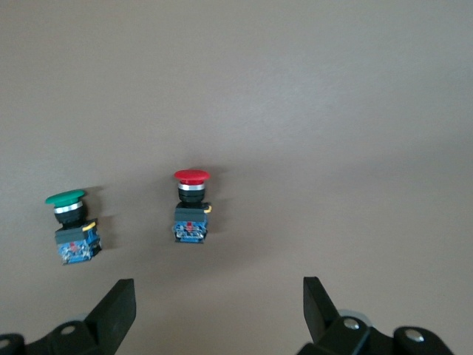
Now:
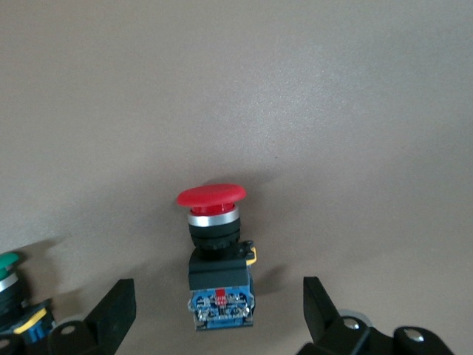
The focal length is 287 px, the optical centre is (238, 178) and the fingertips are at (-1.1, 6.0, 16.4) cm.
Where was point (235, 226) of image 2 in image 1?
[201, 192]
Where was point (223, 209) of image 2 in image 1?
[197, 183]
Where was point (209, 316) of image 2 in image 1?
[182, 235]
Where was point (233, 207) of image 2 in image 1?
[202, 182]
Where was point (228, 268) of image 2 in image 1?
[195, 212]
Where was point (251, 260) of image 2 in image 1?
[207, 210]
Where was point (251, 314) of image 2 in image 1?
[204, 238]
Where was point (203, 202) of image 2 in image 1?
[187, 178]
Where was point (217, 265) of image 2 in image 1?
[189, 210]
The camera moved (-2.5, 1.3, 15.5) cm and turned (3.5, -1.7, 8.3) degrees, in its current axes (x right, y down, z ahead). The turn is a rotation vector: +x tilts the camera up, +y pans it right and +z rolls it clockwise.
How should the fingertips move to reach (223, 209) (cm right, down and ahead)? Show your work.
Match in image 1: (197, 183)
Lens distortion: small
Without the rotation = (197, 183) rotated by (-3.5, 1.7, -8.3) degrees = (208, 206)
Shift in x = 208 − 223 = -15 px
Pixels from centre = 208 − 238 = -30 px
Depth = (focal length × move right − pixels from centre × move ahead) ÷ shift = (287 × (-2.5) − (-30) × 15.5) ÷ (-15) = (-717.5 − (-465)) ÷ (-15) = -252.5 ÷ (-15) = 16.8 cm
Right of the camera = (x − centre x) × depth ÷ focal length = (223 − 238) × 16.8 ÷ 287 = -0.9 cm
Down from the camera = (y − centre y) × depth ÷ focal length = (209 − 178) × 16.8 ÷ 287 = 1.8 cm
Offset = (right, down, depth) − fingertips = (-0.9, 1.8, 16.8) − (-1.1, 6.0, 16.4) = (0.2, -4.2, 0.4) cm
Between the fingers? no
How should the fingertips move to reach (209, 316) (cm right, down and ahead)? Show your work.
Match in image 1: (182, 235)
Lens distortion: small
Without the rotation = (182, 235) rotated by (-3.5, 1.7, -8.3) degrees = (200, 260)
Shift in y = 260 − 316 = -56 px
Pixels from centre = 260 − 178 = 82 px
Depth = (focal length × move down − pixels from centre × move ahead) ÷ shift = (287 × 1.3 − 82 × 15.5) ÷ (-56) = (373.1 − 1271) ÷ (-56) = -897.9 ÷ (-56) = 16.0 cm
Right of the camera = (x − centre x) × depth ÷ focal length = (209 − 238) × 16.0 ÷ 287 = -1.6 cm
Down from the camera = (y − centre y) × depth ÷ focal length = (316 − 178) × 16.0 ÷ 287 = 7.7 cm
Offset = (right, down, depth) − fingertips = (-1.6, 7.7, 16.0) − (-1.1, 6.0, 16.4) = (-0.5, 1.7, -0.4) cm
Between the fingers? maybe
